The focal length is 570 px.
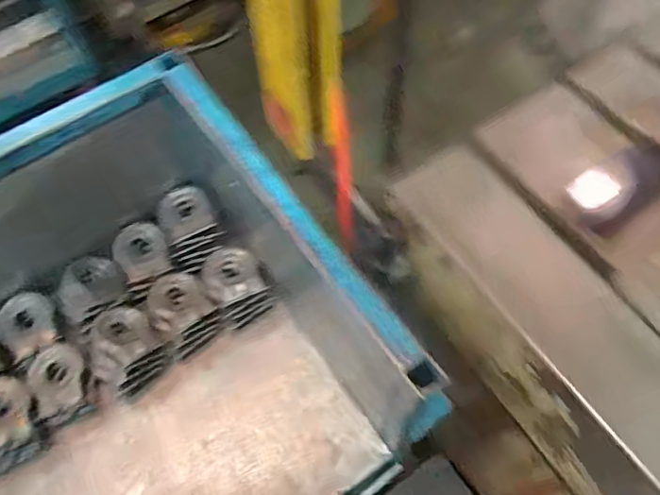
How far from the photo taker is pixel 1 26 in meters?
1.648

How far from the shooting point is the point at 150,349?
941 millimetres

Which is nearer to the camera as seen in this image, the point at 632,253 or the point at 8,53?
the point at 632,253

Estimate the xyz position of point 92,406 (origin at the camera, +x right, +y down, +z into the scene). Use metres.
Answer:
(-0.388, 0.260, 0.937)

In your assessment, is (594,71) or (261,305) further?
(261,305)

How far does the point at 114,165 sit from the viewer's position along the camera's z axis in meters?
1.024

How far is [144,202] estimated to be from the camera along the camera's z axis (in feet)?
3.514

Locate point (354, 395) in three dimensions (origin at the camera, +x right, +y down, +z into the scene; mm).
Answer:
(41, 250, 970)

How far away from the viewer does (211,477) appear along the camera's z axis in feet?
3.045

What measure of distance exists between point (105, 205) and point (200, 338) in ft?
0.991

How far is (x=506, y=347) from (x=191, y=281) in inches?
23.19

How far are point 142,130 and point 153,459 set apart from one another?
0.552 meters

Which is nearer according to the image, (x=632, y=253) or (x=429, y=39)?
(x=632, y=253)

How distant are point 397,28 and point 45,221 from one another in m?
1.577

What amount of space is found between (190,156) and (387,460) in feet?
2.069

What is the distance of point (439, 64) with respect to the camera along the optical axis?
221.2 cm

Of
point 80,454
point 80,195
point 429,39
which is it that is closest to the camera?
point 80,454

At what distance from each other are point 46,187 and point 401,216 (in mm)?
657

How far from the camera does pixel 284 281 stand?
102.4cm

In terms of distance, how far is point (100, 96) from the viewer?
30.34 inches

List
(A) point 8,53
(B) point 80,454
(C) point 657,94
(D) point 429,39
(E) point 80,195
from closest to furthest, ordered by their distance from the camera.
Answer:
(C) point 657,94 < (B) point 80,454 < (E) point 80,195 < (A) point 8,53 < (D) point 429,39

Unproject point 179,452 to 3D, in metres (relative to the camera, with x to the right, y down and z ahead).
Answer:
(-0.246, 0.337, 0.941)

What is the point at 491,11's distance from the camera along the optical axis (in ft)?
7.027
